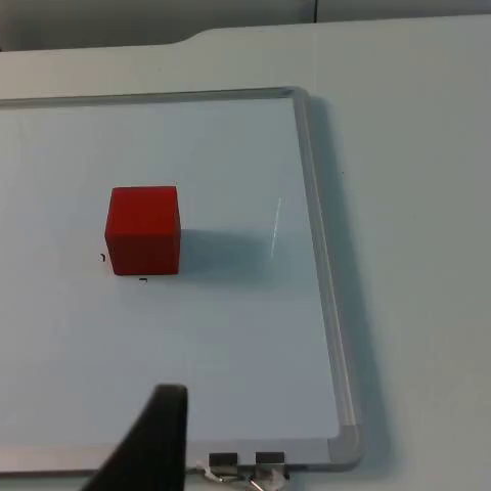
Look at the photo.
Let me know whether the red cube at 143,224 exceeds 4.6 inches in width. No.
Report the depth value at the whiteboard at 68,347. 17.6 inches.
